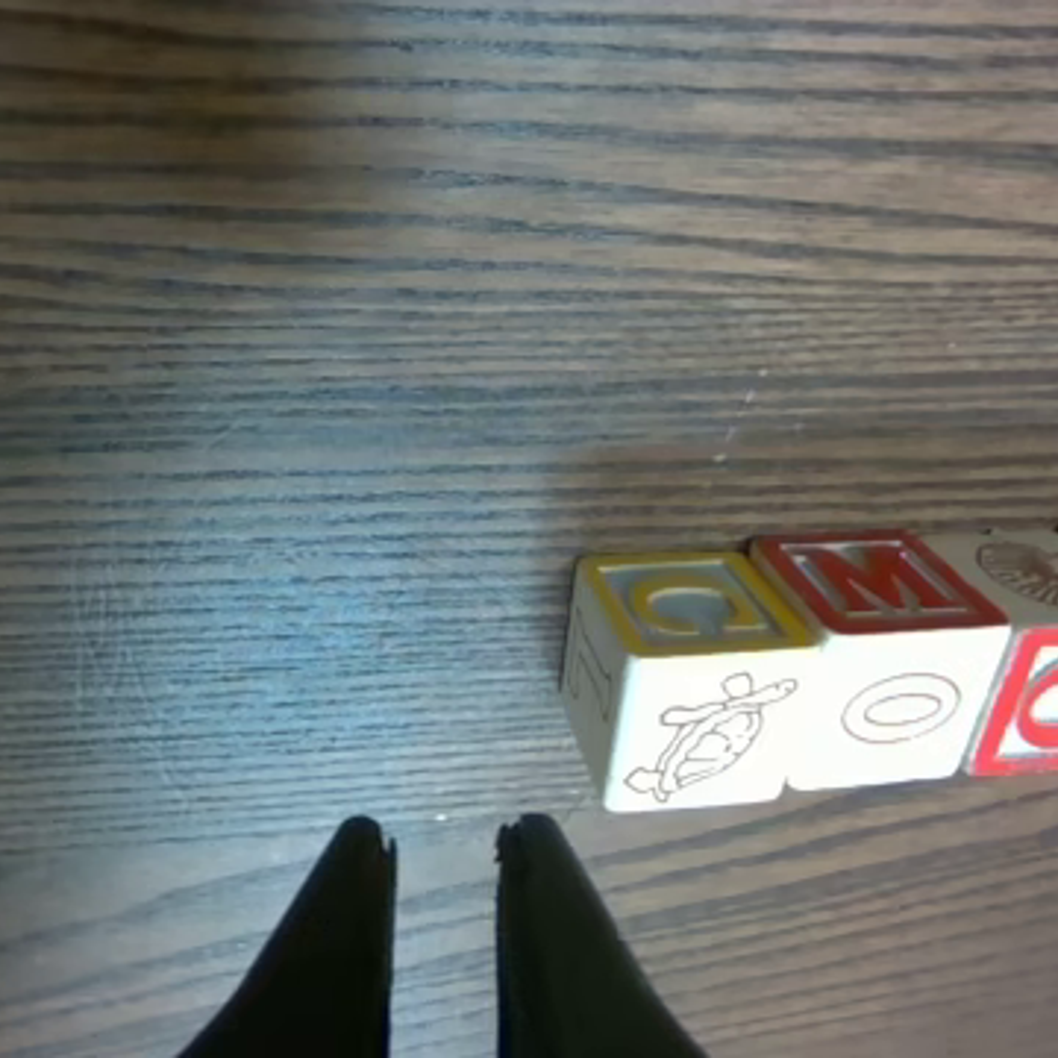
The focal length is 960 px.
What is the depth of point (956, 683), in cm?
14.6
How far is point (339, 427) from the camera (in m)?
0.144
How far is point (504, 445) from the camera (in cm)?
14.9
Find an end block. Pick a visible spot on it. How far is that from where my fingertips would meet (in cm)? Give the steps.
Where the fingertips would meet: pixel (422, 869), depth ≈ 9.5 cm
End block: pixel (683, 677), depth ≈ 13.8 cm
Forward = object depth - fingertip depth = 13.8 - 9.5 = 4.3 cm
Right of the fingertips ≈ 3.7 cm
Down from the fingertips ≈ -1.3 cm
Distance = sqrt(forward^2 + right^2 + down^2) = sqrt(4.3^2 + 3.7^2 + (-1.3)^2) = 5.8 cm
